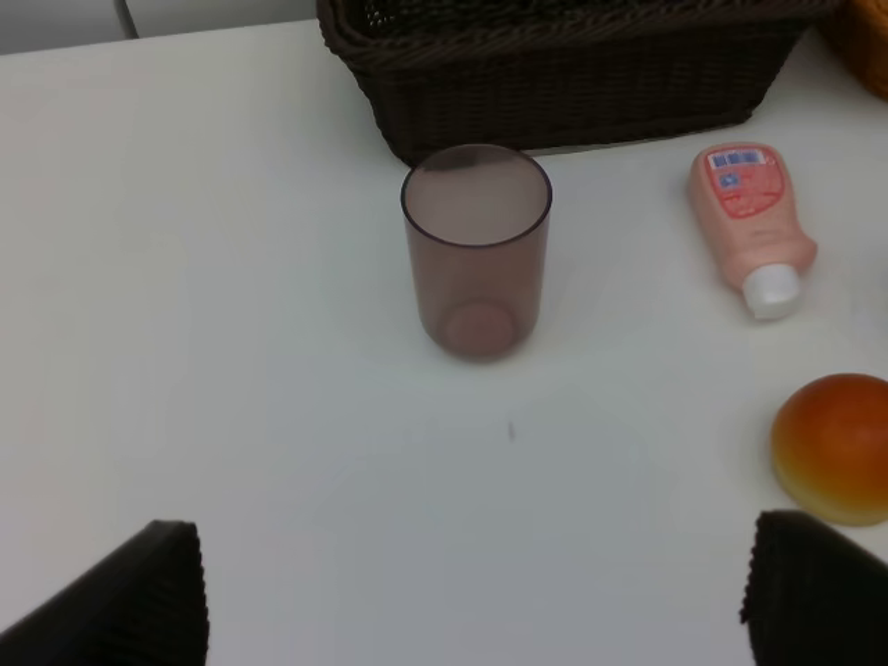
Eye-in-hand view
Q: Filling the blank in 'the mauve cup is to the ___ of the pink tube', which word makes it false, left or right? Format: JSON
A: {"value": "right"}
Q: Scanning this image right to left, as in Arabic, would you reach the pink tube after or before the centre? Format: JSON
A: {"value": "before"}
